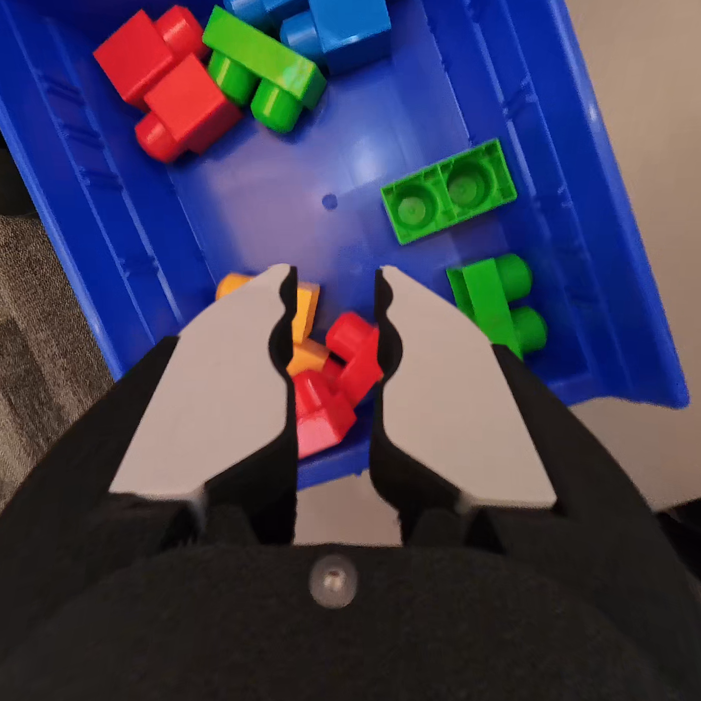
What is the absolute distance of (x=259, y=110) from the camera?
8.26 inches

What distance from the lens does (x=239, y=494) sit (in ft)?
0.229

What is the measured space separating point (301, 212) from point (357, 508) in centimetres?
20.8

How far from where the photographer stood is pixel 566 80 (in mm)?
137

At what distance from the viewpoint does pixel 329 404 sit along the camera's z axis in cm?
22.0

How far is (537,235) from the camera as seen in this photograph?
7.94 inches

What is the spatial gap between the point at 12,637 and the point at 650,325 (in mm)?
191

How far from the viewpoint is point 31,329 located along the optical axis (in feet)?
3.692

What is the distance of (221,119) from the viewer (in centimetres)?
21.9

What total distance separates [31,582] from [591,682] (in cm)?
6.6

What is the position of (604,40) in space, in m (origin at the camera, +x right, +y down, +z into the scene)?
(0.143, -0.176, 0.213)

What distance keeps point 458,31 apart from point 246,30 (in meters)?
0.110

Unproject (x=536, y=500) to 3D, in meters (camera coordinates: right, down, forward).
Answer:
(0.029, 0.022, 0.067)

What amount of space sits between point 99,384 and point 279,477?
1294 mm

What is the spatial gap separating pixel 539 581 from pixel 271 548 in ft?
0.110

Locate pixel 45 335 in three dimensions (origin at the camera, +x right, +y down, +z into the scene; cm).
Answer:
(-86.8, -5.1, 112.7)

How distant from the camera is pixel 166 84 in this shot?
0.669 feet

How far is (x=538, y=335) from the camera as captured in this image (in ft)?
0.756
